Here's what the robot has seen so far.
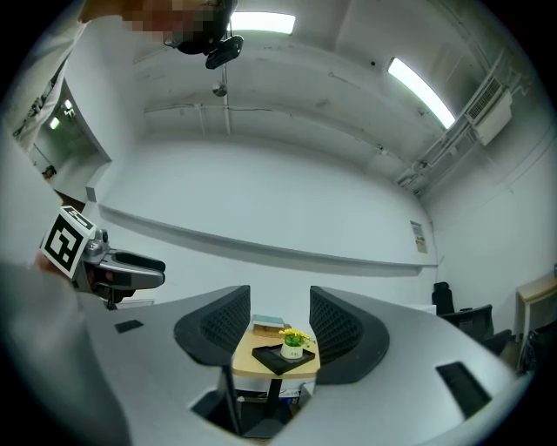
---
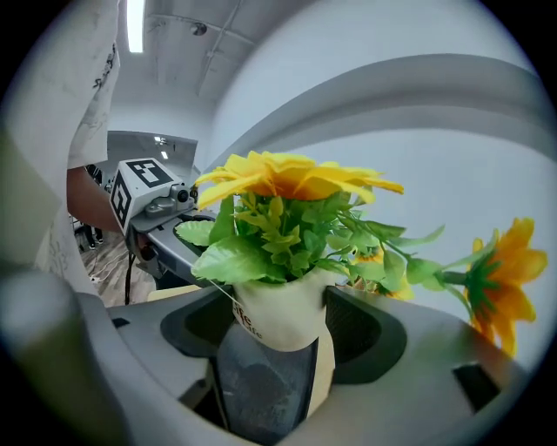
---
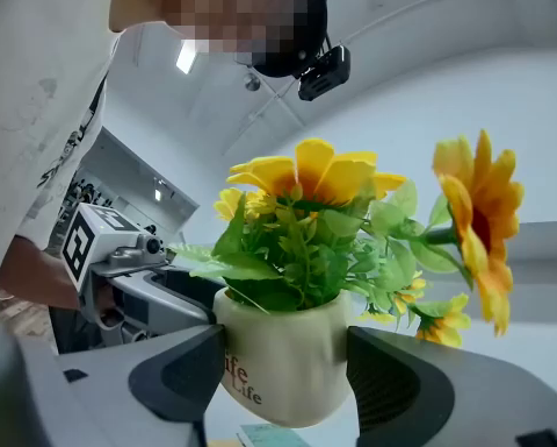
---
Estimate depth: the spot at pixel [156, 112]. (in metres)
2.34 metres or so.
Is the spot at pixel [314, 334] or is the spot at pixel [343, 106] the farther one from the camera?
The farther one is the spot at pixel [343, 106].
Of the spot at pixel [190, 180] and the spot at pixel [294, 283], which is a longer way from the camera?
The spot at pixel [190, 180] lies farther out.
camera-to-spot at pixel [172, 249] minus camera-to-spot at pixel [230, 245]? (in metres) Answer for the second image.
0.02 metres, approximately.
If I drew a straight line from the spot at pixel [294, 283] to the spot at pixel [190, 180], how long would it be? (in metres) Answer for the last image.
Roughly 2.97 metres in a straight line.
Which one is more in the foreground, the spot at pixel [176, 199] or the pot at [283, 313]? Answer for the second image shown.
The nearer one is the pot at [283, 313].
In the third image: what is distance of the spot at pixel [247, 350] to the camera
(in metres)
Around 0.08 metres.
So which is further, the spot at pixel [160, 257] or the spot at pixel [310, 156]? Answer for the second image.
The spot at pixel [310, 156] is further away.
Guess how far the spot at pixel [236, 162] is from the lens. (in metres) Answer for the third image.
Roughly 2.88 metres.
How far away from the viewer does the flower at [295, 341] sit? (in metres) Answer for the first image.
0.60 metres, roughly.
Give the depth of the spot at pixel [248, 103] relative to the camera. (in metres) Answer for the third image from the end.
Roughly 1.40 metres.
